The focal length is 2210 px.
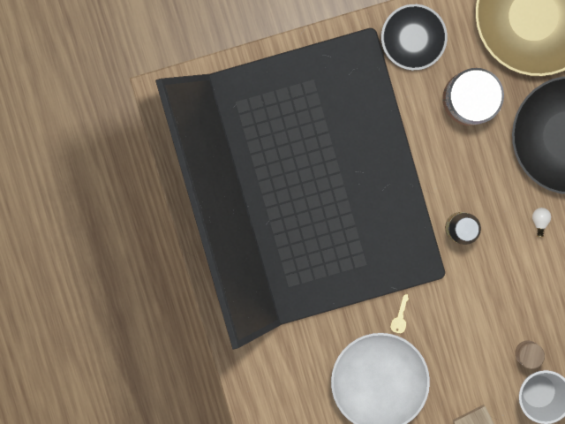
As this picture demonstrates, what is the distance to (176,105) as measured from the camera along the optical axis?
9.316ft

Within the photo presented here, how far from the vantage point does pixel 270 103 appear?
302.0 cm

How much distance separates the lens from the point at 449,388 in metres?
3.039

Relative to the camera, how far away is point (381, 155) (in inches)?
118.99

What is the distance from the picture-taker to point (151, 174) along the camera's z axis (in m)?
3.882

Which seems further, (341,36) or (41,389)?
(41,389)

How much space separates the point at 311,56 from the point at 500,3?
26.8 cm

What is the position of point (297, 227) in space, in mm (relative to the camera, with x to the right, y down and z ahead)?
(21, 21, 3024)

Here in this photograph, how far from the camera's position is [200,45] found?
3.878 metres

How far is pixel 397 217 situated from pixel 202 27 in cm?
96.3

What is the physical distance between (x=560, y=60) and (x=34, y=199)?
47.71 inches

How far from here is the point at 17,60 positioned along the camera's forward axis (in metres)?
3.879

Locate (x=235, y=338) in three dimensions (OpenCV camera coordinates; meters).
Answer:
(-0.060, 0.161, 2.816)

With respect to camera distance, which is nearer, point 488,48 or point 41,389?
point 488,48

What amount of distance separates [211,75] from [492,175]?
408 millimetres

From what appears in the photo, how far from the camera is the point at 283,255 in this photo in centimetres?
302.3
